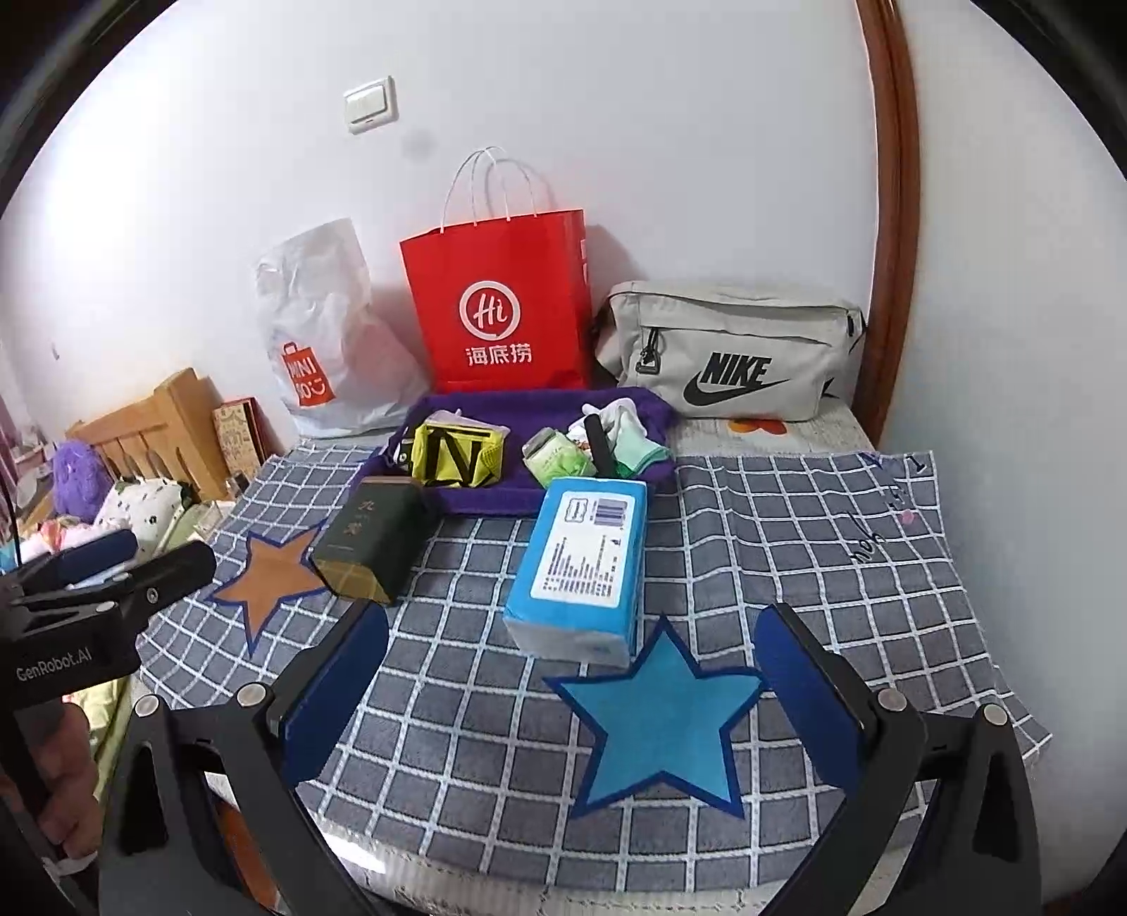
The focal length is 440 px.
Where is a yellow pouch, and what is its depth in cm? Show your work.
Location: (458, 455)
Edge pixels: (411, 451), (501, 460)
Span in the image = sqrt((501 - 411)^2 + (460 - 451)^2) = 90 px
Physical span ≈ 10.5 cm
Distance = focal length * physical span / span in the image = 440 * 10.5 / 90 = 51.3 cm
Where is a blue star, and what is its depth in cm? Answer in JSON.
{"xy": [656, 719], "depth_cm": 27.1}
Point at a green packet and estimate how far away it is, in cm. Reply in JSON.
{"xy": [561, 462], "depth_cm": 46.3}
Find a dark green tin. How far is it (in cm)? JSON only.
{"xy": [370, 540], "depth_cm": 35.5}
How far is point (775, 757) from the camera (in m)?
0.23
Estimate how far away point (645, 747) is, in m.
0.25
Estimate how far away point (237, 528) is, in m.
0.46
